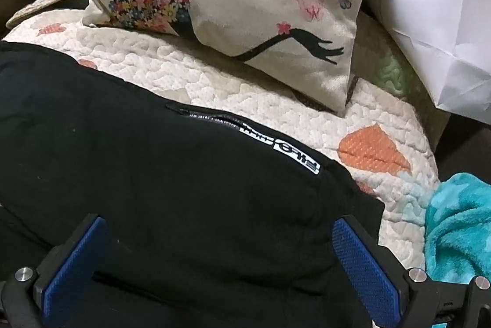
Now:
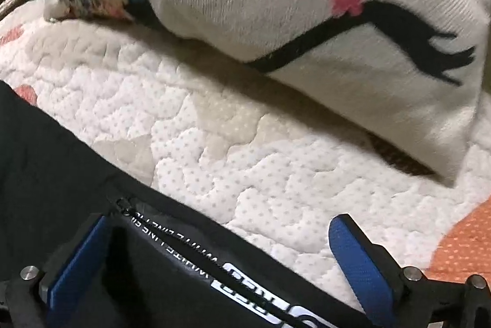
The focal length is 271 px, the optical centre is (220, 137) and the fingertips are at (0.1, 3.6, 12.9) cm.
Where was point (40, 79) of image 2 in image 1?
[97, 57]
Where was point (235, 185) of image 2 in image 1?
[234, 109]
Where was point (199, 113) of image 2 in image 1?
[210, 80]
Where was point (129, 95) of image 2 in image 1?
[169, 70]
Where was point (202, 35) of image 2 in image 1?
[215, 42]
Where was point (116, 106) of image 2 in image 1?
[161, 75]
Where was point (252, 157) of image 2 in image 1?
[239, 98]
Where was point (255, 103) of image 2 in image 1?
[237, 78]
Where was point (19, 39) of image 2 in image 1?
[65, 32]
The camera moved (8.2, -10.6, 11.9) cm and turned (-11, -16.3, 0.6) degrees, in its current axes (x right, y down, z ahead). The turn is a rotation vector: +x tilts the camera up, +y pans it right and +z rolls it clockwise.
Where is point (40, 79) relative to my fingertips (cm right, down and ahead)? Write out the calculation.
In image 1: (97, 57)
Lens distortion: too large to triangulate
Depth by eye ≈ 18.2 cm
Right of the camera ≈ -14.8 cm
Down from the camera ≈ -4.8 cm
Offset = (right, down, depth) - fingertips = (-14.8, -4.8, 18.2) - (0.1, 3.6, 12.9) = (-14.9, -8.4, 5.3) cm
If I closed now, would that point be between the fingertips? no
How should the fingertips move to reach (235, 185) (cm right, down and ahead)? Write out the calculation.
In image 1: (234, 109)
Lens distortion: small
Corrected for the turn = (234, 109) rotated by (11, 16.3, -0.6) degrees = (317, 50)
Parallax in y = 50 - 185 = -135 px
Pixels from centre = 50 - 137 = -87 px
Depth = (focal length · move down - pixels from centre · move ahead) / parallax = (271 · (-10.6) - (-87) · 11.9) / (-135) = (-2872.6 - (-1035.3)) / (-135) = -1837.3 / (-135) = 13.6 cm
Right of the camera = (x - centre x) · depth / focal length = (235 - 220) · 13.6 / 271 = 0.8 cm
Down from the camera = (y - centre y) · depth / focal length = (185 - 137) · 13.6 / 271 = 2.4 cm
Offset = (right, down, depth) - fingertips = (0.8, 2.4, 13.6) - (0.1, 3.6, 12.9) = (0.7, -1.2, 0.7) cm
If I closed now, would that point be between the fingertips? maybe
